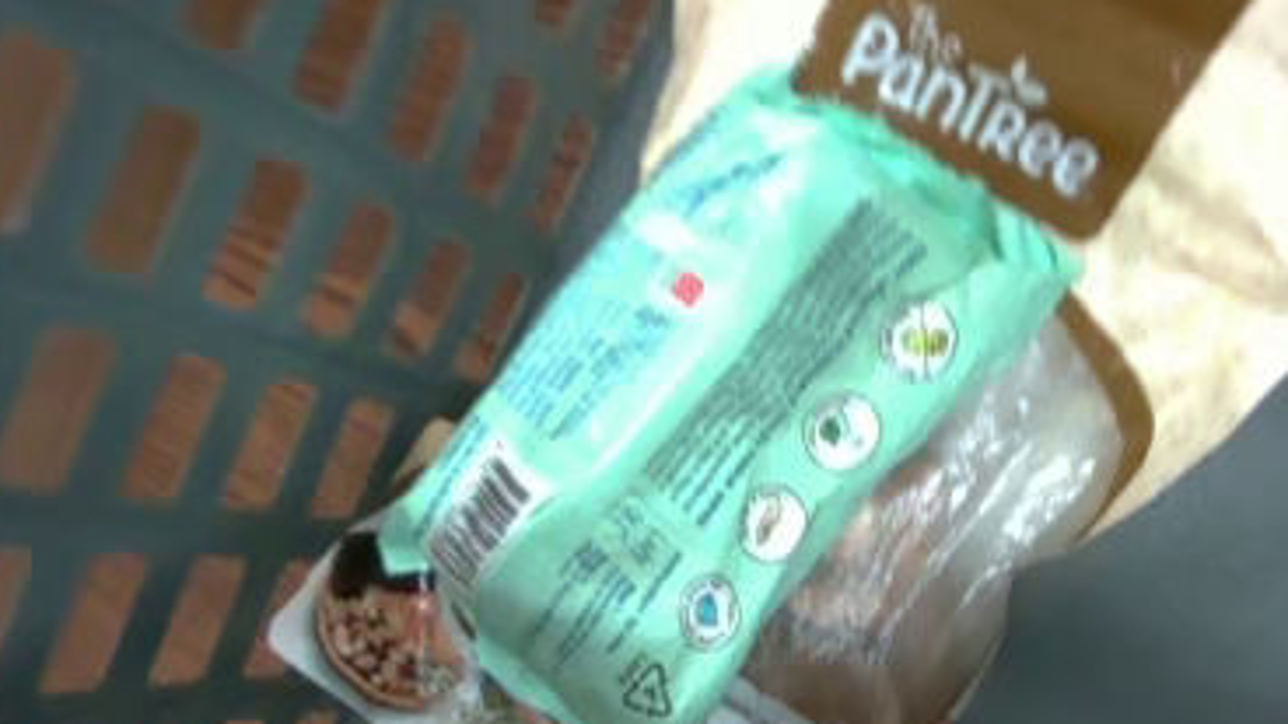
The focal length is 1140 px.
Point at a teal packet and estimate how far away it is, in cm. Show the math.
Position in the image: (817, 281)
Opposite edges: (499, 680), (925, 152)
Apparent size = √((925 − 499)² + (680 − 152)²) = 678 px
Real size ≈ 12.6 cm
Distance from the camera = focal length × real size ÷ apparent size = 1140 × 12.6 ÷ 678 = 21.2 cm
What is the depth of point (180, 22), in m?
0.163
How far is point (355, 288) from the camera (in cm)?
21.3
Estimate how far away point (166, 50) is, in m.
0.163
